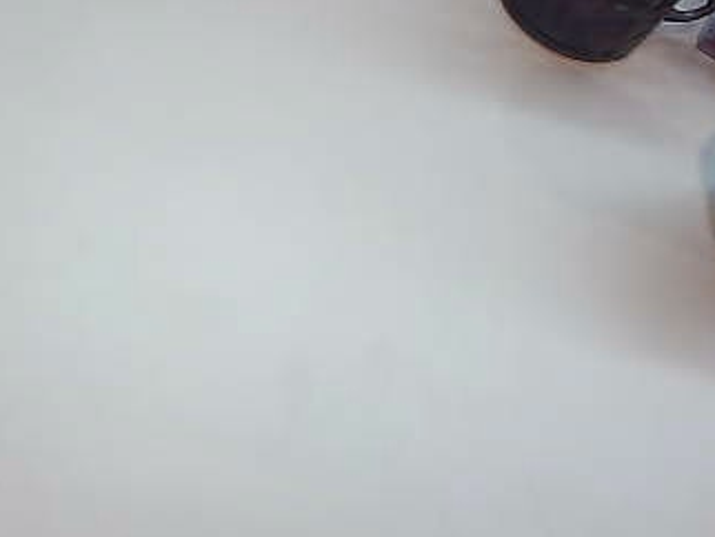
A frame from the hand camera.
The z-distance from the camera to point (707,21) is 49 cm.
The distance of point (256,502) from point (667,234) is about 21 cm.
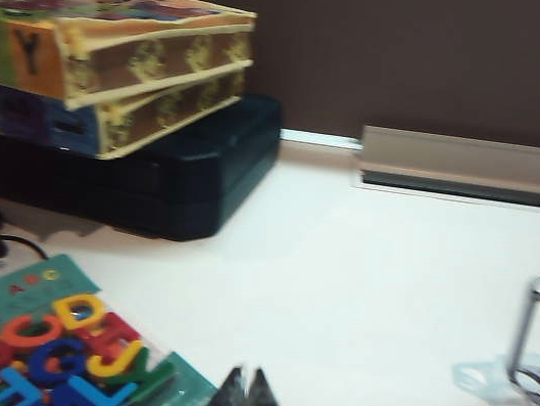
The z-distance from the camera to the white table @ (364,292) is 41 cm.
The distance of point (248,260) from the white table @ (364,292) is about 11 cm.
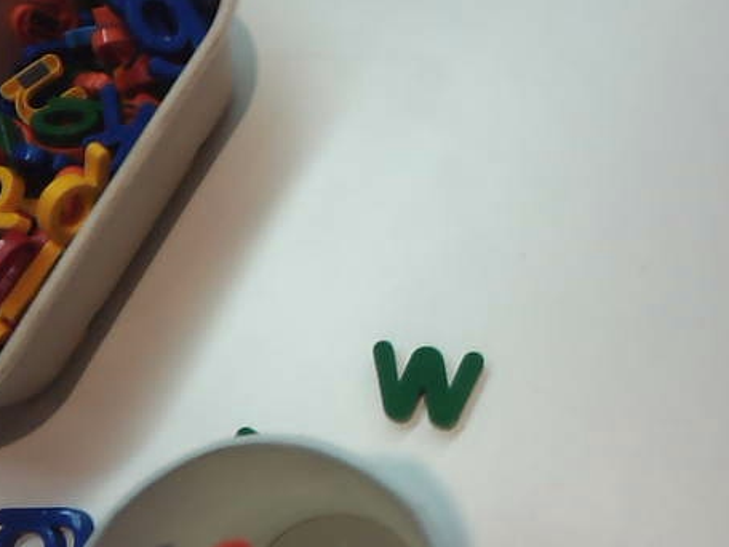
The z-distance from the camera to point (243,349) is 23 cm.
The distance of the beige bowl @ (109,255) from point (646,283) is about 16 cm.
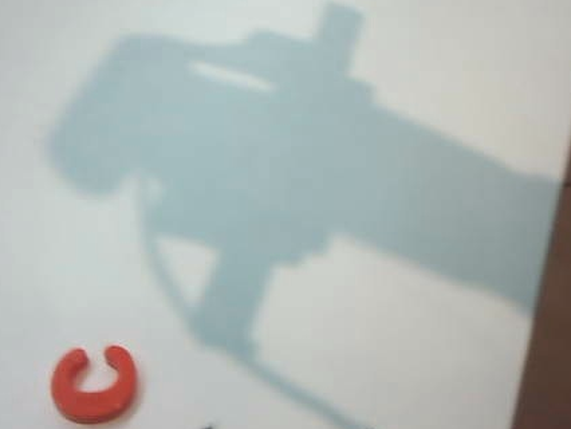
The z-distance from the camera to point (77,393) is 19 cm.
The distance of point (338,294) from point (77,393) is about 9 cm.
